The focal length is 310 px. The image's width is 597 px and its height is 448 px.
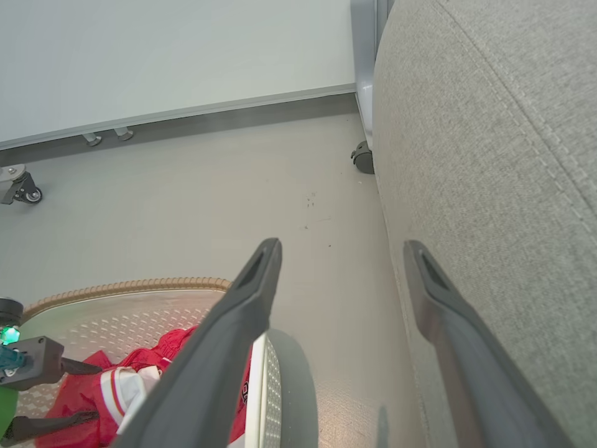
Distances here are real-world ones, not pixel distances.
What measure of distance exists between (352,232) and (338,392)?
23.3cm

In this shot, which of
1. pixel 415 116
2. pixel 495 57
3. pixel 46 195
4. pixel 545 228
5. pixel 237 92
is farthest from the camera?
pixel 46 195

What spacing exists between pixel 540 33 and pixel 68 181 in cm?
88.4

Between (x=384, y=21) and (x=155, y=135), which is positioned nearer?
(x=384, y=21)

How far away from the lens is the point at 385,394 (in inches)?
13.77

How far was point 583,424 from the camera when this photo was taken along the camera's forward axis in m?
0.082

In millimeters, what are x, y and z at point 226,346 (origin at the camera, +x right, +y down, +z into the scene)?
(-16, 28, 71)

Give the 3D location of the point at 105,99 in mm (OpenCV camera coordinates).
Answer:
(-403, -260, 666)

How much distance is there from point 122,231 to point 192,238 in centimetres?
15.4

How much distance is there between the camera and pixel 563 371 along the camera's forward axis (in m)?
0.090

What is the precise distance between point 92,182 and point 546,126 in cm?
82.4

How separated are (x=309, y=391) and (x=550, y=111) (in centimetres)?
37.0

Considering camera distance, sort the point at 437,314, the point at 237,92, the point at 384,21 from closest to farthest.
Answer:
1. the point at 437,314
2. the point at 384,21
3. the point at 237,92

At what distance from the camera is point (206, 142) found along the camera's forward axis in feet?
2.379

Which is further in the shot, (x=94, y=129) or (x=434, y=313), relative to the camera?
(x=94, y=129)

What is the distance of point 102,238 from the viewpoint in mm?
605

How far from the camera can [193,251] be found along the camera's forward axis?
1.770 ft

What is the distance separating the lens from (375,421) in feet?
1.105

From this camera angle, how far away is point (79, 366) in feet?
1.072

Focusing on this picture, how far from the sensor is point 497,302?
118 mm

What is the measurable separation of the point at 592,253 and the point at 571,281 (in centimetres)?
1.1

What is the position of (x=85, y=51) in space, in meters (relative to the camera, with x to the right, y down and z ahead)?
(-0.395, -0.321, 0.588)
